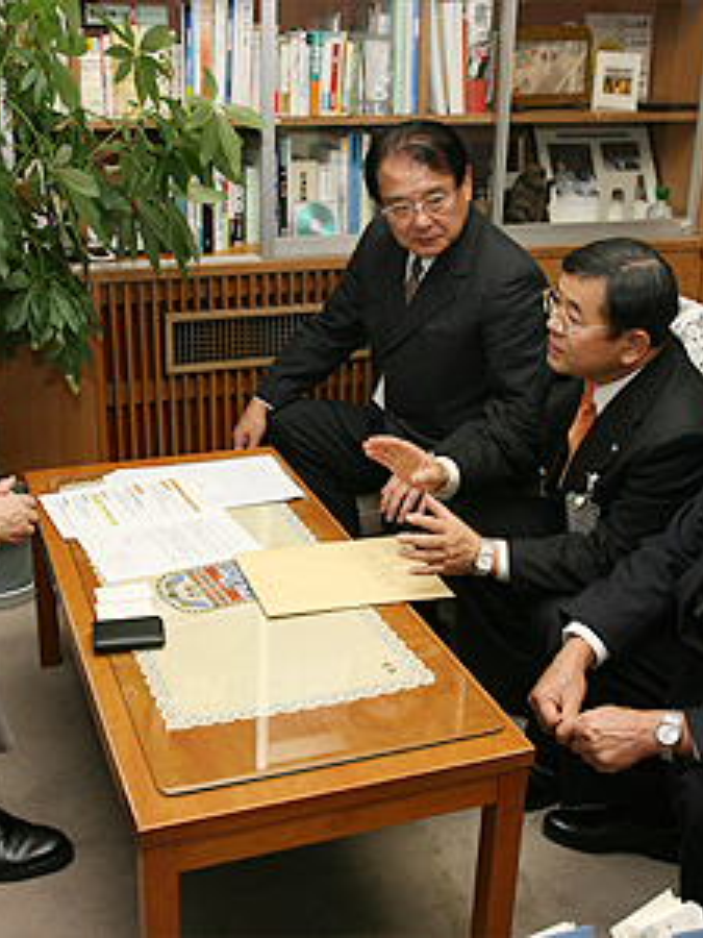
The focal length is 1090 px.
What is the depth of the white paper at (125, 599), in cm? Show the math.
Edges: (94, 604), (153, 598)
True size ≈ 10.5 cm
Size in the image = √((153 - 94)² + (604 - 598)²) = 59 px
Distance from the camera = focal length · true size / size in the image = 1090 · 10.5 / 59 = 194.0 cm
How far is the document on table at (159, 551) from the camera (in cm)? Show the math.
Edges: (89, 560), (246, 531)
True size ≈ 31.3 cm
Size in the image = √((246 - 89)² + (560 - 531)²) = 160 px
Distance from the camera = focal length · true size / size in the image = 1090 · 31.3 / 160 = 213.2 cm
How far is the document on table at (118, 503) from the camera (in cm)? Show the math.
Edges: (51, 521), (199, 490)
True size ≈ 32.3 cm
Size in the image = √((199 - 51)² + (521 - 490)²) = 151 px
Distance from the camera = focal length · true size / size in the image = 1090 · 32.3 / 151 = 233.2 cm
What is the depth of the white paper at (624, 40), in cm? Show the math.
Edges: (642, 13), (642, 102)
True size ≈ 30.8 cm
Size in the image = 102 - 13 = 89 px
Distance from the camera = focal length · true size / size in the image = 1090 · 30.8 / 89 = 377.2 cm
